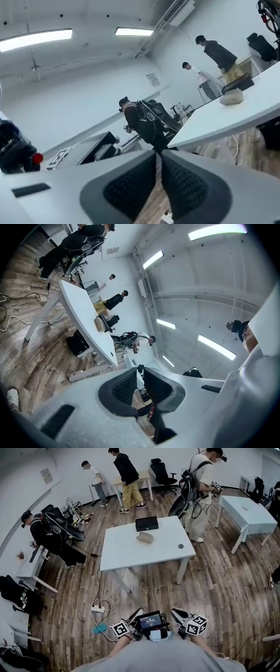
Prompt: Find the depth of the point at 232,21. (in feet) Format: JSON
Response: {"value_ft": 7}

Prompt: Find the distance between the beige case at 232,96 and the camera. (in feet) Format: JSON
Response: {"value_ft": 2}

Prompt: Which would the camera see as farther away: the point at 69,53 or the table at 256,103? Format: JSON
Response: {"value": "point at 69,53"}

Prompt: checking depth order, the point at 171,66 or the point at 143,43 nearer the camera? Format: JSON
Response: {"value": "point at 143,43"}

